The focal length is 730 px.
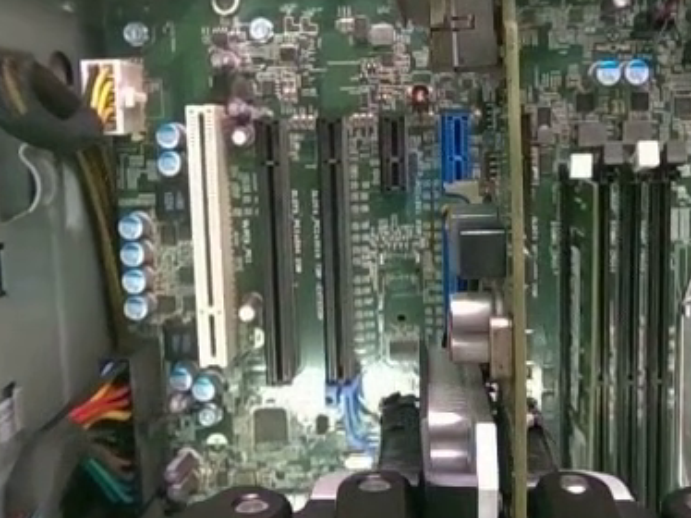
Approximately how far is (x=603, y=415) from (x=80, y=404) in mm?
170

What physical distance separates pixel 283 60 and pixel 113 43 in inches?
2.25

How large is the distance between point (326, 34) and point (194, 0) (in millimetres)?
45

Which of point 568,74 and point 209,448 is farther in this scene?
point 209,448

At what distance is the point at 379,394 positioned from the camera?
25.9 centimetres

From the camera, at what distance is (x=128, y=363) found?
0.794ft

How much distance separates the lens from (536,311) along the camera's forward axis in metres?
0.249

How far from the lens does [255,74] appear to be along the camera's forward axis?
244 millimetres

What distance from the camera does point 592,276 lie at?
0.243 m

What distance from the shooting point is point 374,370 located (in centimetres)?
25.8

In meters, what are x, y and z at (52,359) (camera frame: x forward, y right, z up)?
(0.231, -0.087, -0.030)

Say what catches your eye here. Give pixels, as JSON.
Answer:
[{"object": "gpu", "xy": [479, 304]}]

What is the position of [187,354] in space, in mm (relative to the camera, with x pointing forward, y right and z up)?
(260, -54, -32)

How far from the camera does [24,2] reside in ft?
0.693

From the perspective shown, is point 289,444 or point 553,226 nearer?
point 553,226

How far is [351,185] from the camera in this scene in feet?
0.812

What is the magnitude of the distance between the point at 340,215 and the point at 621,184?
94 mm
